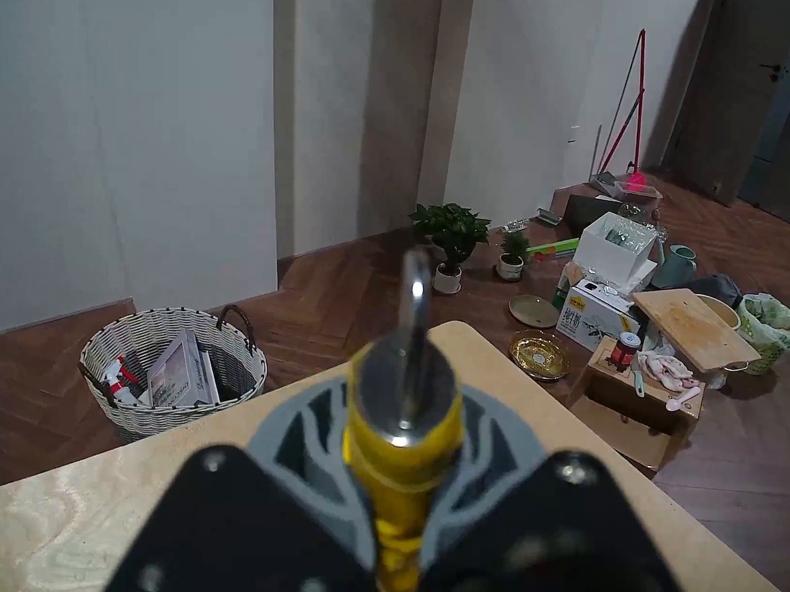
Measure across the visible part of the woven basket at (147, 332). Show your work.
Physical size ≈ 34.9 cm
Edge pixels: (92, 394), (252, 333)
Size in the image = √((252 - 92)² + (394 - 333)²) = 171 px
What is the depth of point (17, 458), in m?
1.02
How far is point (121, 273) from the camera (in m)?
1.57
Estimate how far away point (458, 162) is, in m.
2.03
